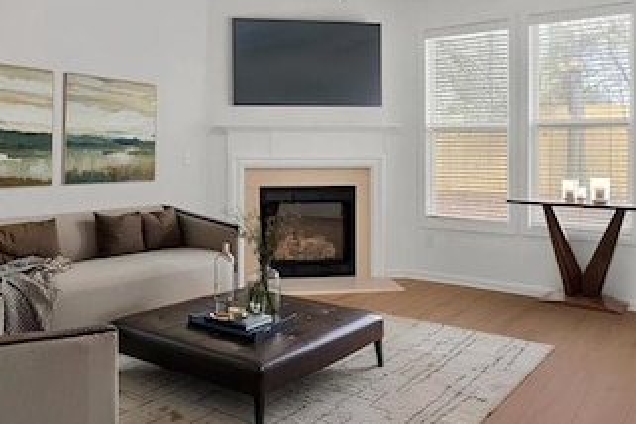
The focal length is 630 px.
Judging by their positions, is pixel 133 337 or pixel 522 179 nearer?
pixel 133 337

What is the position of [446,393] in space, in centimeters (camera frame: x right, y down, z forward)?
(67, 94, 341)

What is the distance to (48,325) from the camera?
12.1 feet

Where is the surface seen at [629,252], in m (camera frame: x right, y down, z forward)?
(2.45, 0.31, 5.11)

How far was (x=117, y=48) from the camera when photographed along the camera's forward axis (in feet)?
16.5

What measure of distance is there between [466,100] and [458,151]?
1.58 ft

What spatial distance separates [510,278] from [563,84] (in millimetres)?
1735

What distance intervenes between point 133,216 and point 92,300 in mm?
1098

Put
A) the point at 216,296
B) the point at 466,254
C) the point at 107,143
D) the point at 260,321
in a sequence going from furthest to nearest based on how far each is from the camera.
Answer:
the point at 466,254 > the point at 107,143 > the point at 216,296 > the point at 260,321

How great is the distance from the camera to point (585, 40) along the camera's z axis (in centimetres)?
517

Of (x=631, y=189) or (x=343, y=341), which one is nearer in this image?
(x=343, y=341)

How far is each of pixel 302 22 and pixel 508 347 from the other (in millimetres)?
3397

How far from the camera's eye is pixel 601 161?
5.20 metres

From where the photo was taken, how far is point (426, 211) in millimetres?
6131

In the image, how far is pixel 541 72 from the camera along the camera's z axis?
5404 millimetres

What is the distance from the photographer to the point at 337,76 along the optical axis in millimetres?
5918

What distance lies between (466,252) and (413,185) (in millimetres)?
817

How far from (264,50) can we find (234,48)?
28 cm

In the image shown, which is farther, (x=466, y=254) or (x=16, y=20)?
(x=466, y=254)

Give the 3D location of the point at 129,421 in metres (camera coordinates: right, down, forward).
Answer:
(-0.88, 0.97, 3.01)

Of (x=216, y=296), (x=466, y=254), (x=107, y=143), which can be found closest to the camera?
(x=216, y=296)

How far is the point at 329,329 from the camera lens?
3.37 meters

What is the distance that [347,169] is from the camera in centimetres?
606
